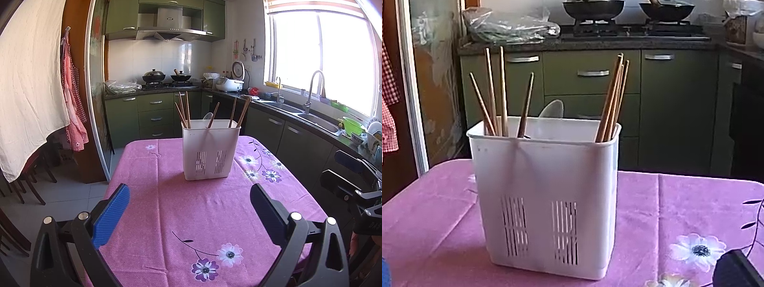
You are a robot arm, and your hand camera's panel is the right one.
* **the white slotted utensil holder at (547, 198) - width (cm):** 13.9
* **measured depth of the white slotted utensil holder at (547, 198) (cm):** 38.0
